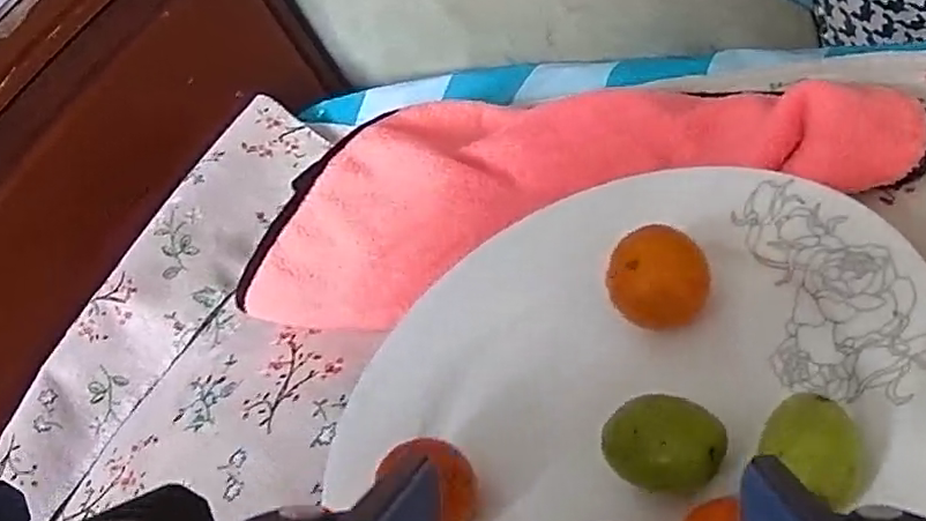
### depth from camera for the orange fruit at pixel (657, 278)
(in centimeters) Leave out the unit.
26.9

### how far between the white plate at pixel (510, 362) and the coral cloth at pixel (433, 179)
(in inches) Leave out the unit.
3.9

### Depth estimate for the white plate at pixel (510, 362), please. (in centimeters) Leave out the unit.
29.6

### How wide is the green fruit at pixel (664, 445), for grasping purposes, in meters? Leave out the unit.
0.035

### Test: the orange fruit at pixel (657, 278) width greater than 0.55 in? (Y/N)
Y.

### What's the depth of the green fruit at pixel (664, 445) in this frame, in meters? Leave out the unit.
0.225

